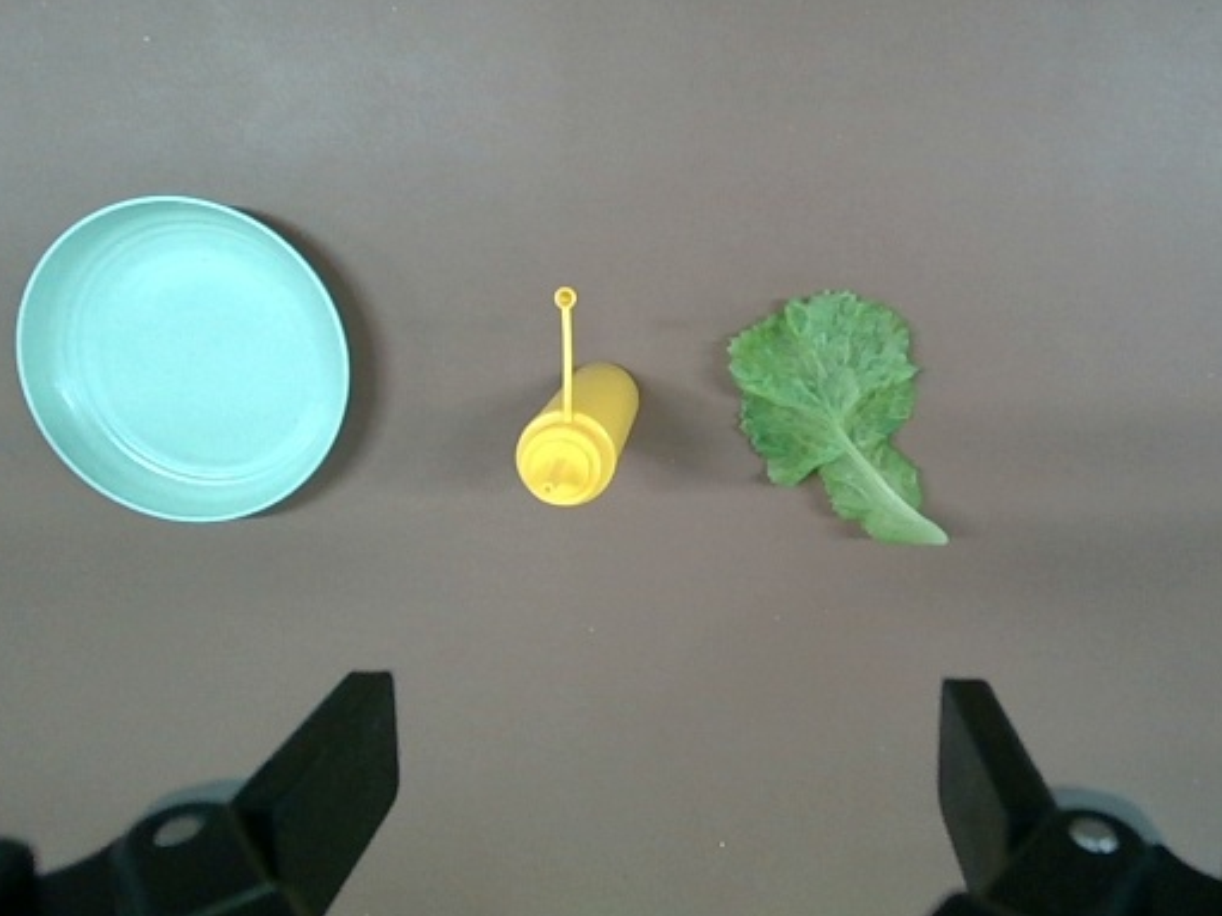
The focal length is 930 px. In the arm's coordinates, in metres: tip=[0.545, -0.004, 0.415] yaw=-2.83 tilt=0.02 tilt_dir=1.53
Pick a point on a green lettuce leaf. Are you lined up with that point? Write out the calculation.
Green lettuce leaf: pixel (823, 371)
Where the gripper would land: (718, 367)
Error right in the image ≈ 0.063 m
Error up in the image ≈ -0.001 m
Image right, in the arm's axes = (cos(yaw), sin(yaw)) = (cos(-2.83), sin(-2.83)) = (-0.952, -0.307)
Image up, in the arm's axes = (-sin(yaw), cos(yaw)) = (0.307, -0.952)
Move = error right × image right + error up × image up = 0.063 × (-0.952, -0.307) + (-0.001) × (0.307, -0.952) = (-0.060, -0.018) m
New position = tip + move = (0.545, -0.004) + (-0.060, -0.018) = (0.485, -0.022) m
Distance to move = √((-0.060)² + (-0.018)²) = 0.063 m
Lined up (within 0.02 m)? 0.063 ≥ 0.02, so no
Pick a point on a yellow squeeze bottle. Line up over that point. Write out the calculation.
Yellow squeeze bottle: pixel (570, 448)
Where the gripper would land: (718, 367)
Error right in the image ≈ -0.067 m
Error up in the image ≈ -0.015 m
Image right, in the arm's axes = (cos(yaw), sin(yaw)) = (cos(-2.83), sin(-2.83)) = (-0.952, -0.307)
Image up, in the arm's axes = (-sin(yaw), cos(yaw)) = (0.307, -0.952)
Move = error right × image right + error up × image up = -0.067 × (-0.952, -0.307) + (-0.015) × (0.307, -0.952) = (0.059, 0.035) m
New position = tip + move = (0.545, -0.004) + (0.059, 0.035) = (0.604, 0.031) m
Distance to move = √(0.059² + 0.035²) = 0.069 m
Lined up already (within 0.02 m)? 0.069 ≥ 0.02, so no
